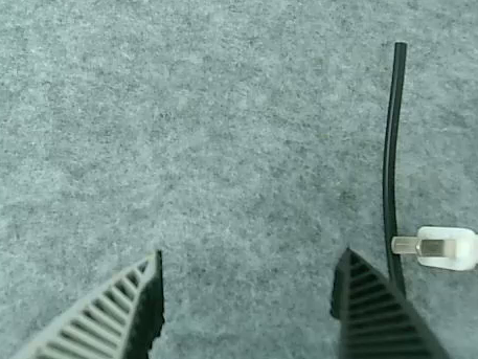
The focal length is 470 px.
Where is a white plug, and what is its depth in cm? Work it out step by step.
Location: (455, 249)
Opposite edges: (460, 270), (464, 229)
Span in pixels = sqrt((464 - 460)^2 + (270 - 229)^2) = 41 px
Actual span: about 1.5 cm
Depth = focal length * actual span / span in pixels = 470 * 1.5 / 41 = 17.2 cm
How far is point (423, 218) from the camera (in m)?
0.191
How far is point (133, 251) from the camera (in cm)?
17.3
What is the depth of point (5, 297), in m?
0.161
